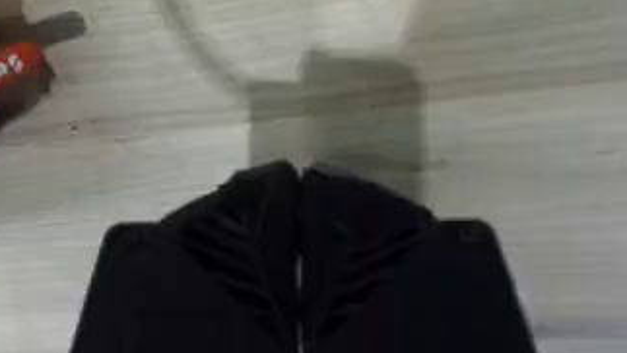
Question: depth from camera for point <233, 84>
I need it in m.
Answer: 0.208 meters.

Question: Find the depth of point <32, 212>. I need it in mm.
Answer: 250 millimeters.

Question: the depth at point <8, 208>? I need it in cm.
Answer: 25.1 centimeters.

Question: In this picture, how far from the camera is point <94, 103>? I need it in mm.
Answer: 221 millimeters.

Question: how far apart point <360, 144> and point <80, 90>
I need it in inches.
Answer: 3.5 inches.

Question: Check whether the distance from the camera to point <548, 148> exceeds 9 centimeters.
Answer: Yes.

